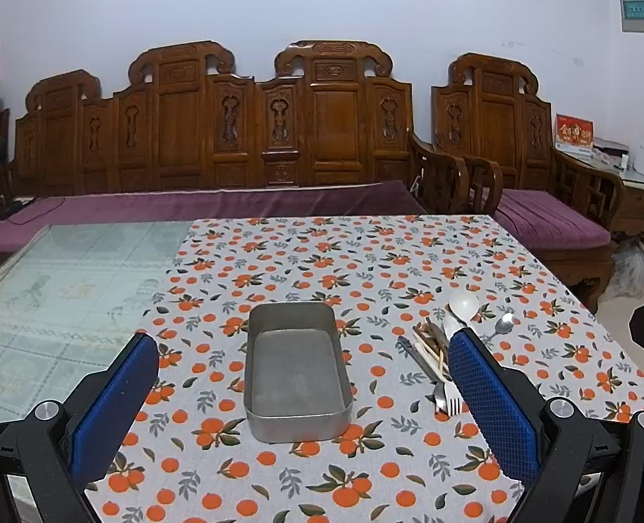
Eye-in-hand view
- Quick one: depth of the surface at [22, 332]?
- About 19.2 in
- What depth does the camera see the surface at [325, 496] at?
- About 12.6 in
- depth from camera for the surface at [568, 384]
- About 16.8 in
- what is distance of the surface at [264, 216] to the camera
- About 49.6 in
- How long would a straight line from the surface at [22, 332] to the surface at [325, 496] be?
- About 23.5 in
- Depth to the surface at [260, 132], please.
- About 58.0 in
- From the camera, how far is the surface at [265, 470]?
- About 13.6 in
